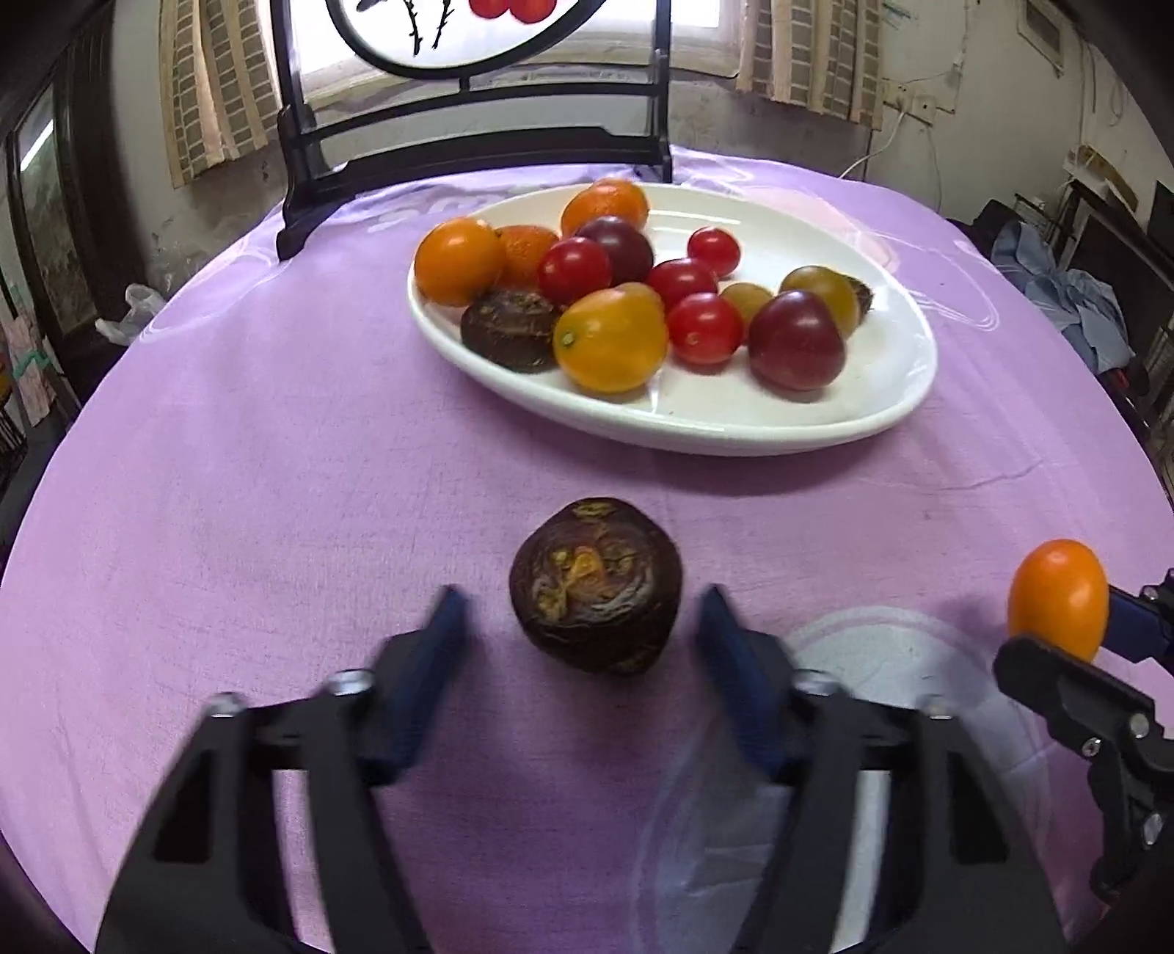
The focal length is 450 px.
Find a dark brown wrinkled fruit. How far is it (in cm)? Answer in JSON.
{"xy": [596, 574], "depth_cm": 10.5}
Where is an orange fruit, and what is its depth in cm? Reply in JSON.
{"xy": [458, 263], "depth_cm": 15.8}
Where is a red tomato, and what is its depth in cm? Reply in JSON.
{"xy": [577, 266], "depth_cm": 16.2}
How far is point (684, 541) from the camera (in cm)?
13.4
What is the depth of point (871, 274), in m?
0.202
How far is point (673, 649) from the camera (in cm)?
11.4
